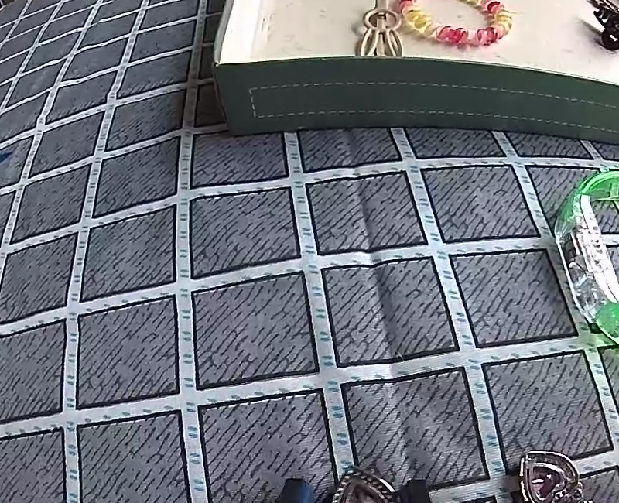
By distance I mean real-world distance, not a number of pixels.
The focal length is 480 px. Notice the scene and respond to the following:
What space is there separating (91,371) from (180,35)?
0.199 meters

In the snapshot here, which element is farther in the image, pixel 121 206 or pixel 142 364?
pixel 121 206

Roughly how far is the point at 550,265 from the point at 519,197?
0.030 metres

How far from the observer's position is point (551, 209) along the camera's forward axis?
6.52 inches

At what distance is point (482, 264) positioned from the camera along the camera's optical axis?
152 mm

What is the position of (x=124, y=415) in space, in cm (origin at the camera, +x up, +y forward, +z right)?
(-4.7, 13.2, -5.8)

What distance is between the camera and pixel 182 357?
0.142 m

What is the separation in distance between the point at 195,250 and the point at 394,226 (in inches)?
2.69

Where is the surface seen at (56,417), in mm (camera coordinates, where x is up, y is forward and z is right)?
(-48, 133, -84)

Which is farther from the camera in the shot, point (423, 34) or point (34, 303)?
point (423, 34)

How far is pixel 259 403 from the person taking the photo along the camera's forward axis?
5.17 inches

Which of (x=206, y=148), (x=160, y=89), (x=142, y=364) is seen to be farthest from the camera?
(x=160, y=89)

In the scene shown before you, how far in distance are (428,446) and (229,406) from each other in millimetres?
58

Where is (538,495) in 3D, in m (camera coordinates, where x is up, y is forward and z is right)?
(-0.064, 0.106, 0.063)

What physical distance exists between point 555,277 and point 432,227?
0.046 meters

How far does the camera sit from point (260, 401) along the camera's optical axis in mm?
132

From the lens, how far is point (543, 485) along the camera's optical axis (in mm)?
108

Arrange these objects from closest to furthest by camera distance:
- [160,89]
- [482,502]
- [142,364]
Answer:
[482,502] < [142,364] < [160,89]

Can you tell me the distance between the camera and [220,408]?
0.131 metres

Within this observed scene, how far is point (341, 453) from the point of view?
0.121 meters

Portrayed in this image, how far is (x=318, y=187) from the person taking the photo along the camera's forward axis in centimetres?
17.5

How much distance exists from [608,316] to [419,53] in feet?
0.501

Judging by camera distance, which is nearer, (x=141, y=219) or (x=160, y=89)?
(x=141, y=219)
